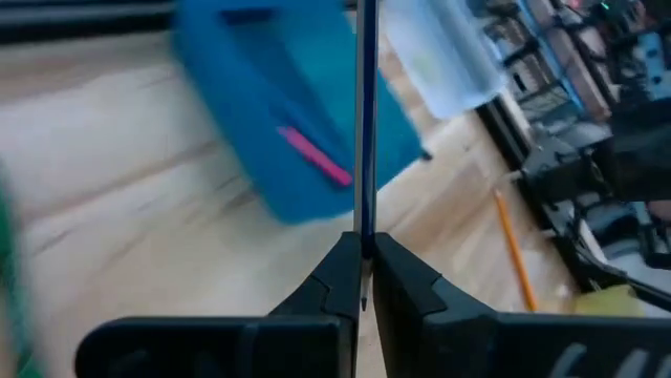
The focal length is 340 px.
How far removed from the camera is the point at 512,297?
1.385 ft

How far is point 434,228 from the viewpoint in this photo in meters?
0.372

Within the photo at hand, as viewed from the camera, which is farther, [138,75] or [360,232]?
[138,75]

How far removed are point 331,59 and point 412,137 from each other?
10.3cm

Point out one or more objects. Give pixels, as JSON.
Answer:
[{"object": "dark slim stick", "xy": [365, 116]}]

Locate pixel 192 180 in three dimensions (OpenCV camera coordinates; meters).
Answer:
(-0.098, -0.008, 0.228)

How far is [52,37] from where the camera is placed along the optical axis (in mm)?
203

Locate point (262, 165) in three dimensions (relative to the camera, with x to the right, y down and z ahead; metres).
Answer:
(-0.052, -0.018, 0.236)

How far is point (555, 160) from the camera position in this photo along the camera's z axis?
581 mm

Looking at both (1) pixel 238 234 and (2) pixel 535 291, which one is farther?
(2) pixel 535 291

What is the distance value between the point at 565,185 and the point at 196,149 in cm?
52.6

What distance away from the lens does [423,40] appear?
41.5 centimetres

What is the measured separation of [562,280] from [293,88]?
1.665ft

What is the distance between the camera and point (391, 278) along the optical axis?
0.074m

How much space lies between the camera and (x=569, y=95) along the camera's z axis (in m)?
1.343

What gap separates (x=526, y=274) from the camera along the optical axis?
1.517 feet

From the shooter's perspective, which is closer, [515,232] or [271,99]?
[271,99]
